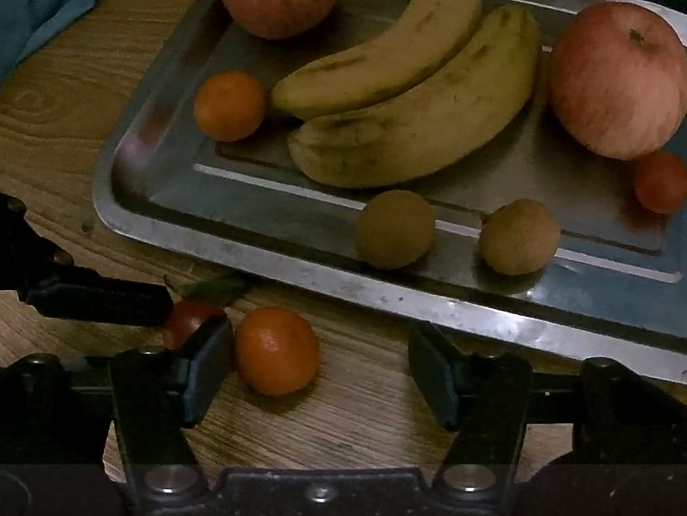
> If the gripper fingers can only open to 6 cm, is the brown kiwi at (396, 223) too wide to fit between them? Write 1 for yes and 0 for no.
0
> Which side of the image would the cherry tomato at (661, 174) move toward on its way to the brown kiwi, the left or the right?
Left
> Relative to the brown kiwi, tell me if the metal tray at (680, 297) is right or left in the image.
Right
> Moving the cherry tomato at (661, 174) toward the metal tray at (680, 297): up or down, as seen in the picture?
Down
